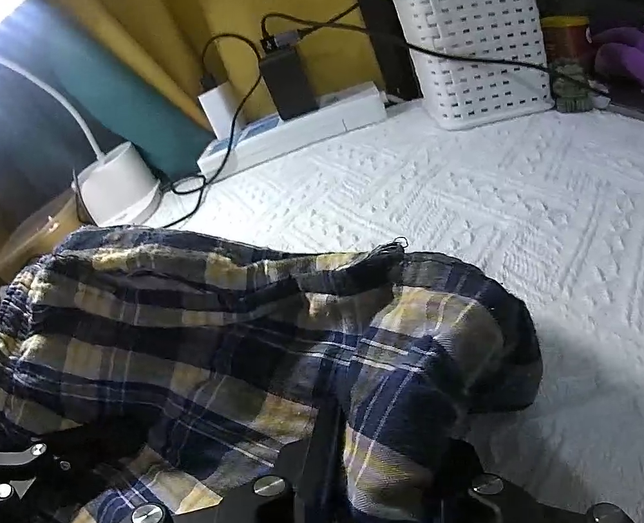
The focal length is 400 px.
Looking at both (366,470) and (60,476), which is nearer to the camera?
(366,470)

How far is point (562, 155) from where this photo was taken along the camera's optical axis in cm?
21.1

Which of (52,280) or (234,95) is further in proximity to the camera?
(234,95)

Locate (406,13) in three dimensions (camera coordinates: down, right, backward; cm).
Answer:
(-18.3, 5.3, -24.5)

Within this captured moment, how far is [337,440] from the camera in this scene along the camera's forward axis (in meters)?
0.09

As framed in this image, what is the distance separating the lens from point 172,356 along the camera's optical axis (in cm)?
14.3

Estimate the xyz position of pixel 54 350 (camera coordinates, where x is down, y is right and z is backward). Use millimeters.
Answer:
(32, -113, -135)

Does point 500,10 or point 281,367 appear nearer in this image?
point 281,367

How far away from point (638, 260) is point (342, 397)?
0.467ft

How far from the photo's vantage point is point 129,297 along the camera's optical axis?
143 millimetres

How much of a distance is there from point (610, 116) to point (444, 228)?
0.18m

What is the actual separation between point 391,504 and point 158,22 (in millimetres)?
431

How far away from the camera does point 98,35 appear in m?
0.28

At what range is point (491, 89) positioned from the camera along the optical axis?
257 mm

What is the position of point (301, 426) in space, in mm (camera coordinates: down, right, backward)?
(54, -8, -122)

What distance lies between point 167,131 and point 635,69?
440 millimetres

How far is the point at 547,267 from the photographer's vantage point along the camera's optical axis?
0.506 ft

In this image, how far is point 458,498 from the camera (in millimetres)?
68

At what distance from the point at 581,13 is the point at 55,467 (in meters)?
0.52

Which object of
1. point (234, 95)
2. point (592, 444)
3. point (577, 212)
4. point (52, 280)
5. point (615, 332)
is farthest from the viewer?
point (234, 95)

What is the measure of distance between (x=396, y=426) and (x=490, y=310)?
37mm

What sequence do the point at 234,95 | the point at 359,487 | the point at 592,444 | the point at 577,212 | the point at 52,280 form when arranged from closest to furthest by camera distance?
the point at 359,487 → the point at 592,444 → the point at 52,280 → the point at 577,212 → the point at 234,95

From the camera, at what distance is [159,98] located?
0.36 meters
